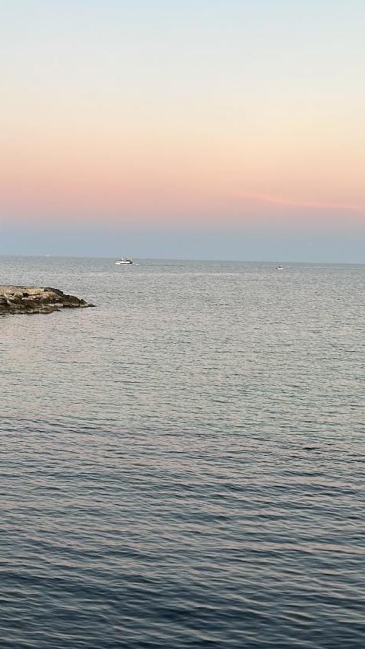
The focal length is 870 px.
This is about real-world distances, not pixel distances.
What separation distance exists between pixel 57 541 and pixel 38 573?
4.83 ft

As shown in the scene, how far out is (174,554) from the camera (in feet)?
47.7

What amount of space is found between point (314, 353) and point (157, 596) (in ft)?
113

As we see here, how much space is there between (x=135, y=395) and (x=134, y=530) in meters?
15.0

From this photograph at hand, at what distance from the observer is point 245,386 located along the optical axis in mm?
33624

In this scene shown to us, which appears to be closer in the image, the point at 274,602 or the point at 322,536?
the point at 274,602

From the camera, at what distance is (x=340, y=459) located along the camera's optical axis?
71.5 feet

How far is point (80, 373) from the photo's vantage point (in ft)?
117

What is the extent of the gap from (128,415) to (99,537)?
37.6ft

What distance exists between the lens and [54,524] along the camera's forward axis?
15950mm

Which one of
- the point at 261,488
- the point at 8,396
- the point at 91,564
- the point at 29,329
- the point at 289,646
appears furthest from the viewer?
the point at 29,329

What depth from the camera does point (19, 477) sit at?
755 inches

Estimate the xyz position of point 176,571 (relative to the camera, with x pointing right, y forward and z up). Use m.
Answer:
(-0.09, 13.79, -3.84)

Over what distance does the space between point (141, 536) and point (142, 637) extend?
4073 millimetres

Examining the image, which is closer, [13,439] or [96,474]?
[96,474]

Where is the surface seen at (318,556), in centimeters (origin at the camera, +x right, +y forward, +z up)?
(224, 1458, -382)

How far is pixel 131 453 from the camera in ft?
71.2

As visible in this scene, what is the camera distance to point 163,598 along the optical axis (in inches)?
502

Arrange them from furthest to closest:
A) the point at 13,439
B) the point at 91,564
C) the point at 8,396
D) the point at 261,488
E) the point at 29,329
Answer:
1. the point at 29,329
2. the point at 8,396
3. the point at 13,439
4. the point at 261,488
5. the point at 91,564

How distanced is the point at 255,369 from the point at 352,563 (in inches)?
975

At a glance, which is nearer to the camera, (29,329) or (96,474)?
(96,474)

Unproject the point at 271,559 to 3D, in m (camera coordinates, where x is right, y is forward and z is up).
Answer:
(1.45, 14.41, -3.82)

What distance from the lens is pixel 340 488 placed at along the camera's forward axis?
19.0m
